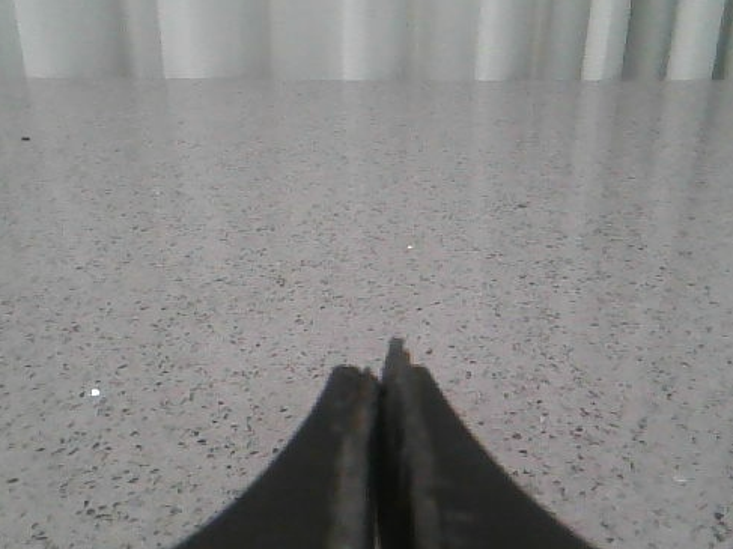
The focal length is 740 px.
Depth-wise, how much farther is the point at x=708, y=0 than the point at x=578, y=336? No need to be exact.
Roughly 16 in farther from the camera.

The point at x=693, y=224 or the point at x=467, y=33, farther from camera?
That's the point at x=467, y=33.

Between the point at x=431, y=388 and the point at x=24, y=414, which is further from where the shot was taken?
Looks like the point at x=24, y=414.

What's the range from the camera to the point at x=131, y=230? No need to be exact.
That's 15 in.

